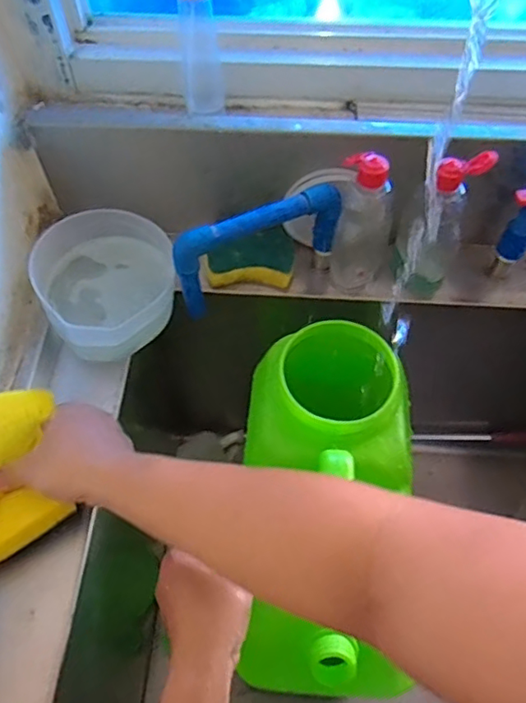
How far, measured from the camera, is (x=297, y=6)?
0.727m

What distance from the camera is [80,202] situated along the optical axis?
0.648m

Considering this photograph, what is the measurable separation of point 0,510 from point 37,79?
0.454m

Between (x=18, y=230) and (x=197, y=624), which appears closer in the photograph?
(x=197, y=624)

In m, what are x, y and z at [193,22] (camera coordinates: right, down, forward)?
(-0.065, -0.309, 0.528)

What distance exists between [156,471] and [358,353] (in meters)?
0.316

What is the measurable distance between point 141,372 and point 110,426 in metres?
0.384

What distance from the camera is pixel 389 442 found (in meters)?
0.529

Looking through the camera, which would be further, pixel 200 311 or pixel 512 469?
pixel 512 469

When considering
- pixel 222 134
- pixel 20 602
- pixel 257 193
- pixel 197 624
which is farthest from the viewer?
pixel 257 193

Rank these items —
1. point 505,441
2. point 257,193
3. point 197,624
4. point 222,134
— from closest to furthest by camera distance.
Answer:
point 197,624 → point 222,134 → point 257,193 → point 505,441

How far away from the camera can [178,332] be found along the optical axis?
0.846 meters

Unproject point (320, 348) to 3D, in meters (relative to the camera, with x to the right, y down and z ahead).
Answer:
(0.066, -0.003, 0.646)

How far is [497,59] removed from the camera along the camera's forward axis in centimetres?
61.3

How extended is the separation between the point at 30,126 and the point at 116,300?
0.192 metres

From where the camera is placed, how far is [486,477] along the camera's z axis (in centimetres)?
89.9

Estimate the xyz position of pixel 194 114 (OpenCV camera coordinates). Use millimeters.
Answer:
(-71, -244, 578)

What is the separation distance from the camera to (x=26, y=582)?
0.467m

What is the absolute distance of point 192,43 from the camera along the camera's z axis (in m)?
0.543

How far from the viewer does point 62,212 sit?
2.195ft

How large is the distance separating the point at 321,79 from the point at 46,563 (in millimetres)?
570

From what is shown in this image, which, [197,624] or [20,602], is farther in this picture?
[20,602]

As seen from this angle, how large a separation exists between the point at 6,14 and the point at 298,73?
0.306m
